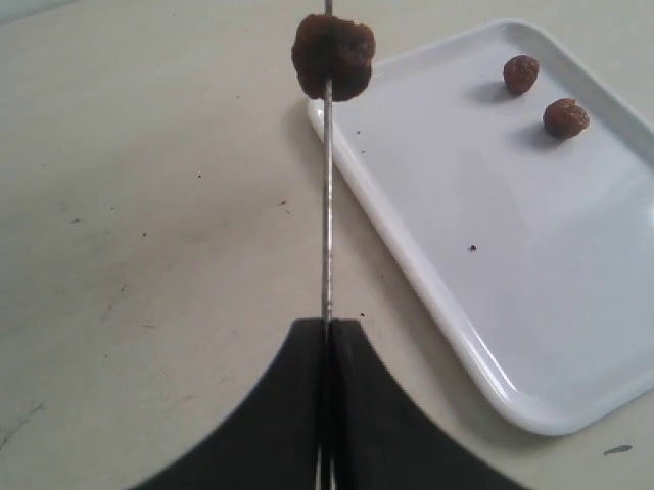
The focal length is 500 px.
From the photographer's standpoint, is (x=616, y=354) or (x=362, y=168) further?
(x=362, y=168)

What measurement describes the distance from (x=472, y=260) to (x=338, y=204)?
0.085m

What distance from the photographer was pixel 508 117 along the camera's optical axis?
1.115 feet

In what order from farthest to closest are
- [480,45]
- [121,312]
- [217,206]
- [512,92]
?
[480,45]
[512,92]
[217,206]
[121,312]

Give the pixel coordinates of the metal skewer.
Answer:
(327,226)

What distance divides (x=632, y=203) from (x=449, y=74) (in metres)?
0.147

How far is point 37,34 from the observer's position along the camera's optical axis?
41.1cm

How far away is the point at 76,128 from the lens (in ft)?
1.157

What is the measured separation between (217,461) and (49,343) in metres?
0.247

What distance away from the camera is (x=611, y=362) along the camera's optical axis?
0.252 m

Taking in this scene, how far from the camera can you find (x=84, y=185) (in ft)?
1.067

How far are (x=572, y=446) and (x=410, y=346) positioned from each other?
0.276ft

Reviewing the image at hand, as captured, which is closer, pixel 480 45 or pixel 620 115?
pixel 620 115

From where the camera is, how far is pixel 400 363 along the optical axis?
0.839 feet

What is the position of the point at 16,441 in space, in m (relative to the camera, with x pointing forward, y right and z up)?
(0.243, -0.148, -0.105)

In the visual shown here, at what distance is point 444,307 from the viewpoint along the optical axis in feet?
0.865

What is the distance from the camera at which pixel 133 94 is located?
0.369m

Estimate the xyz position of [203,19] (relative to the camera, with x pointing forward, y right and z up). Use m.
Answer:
(0.412, -0.098, 0.164)
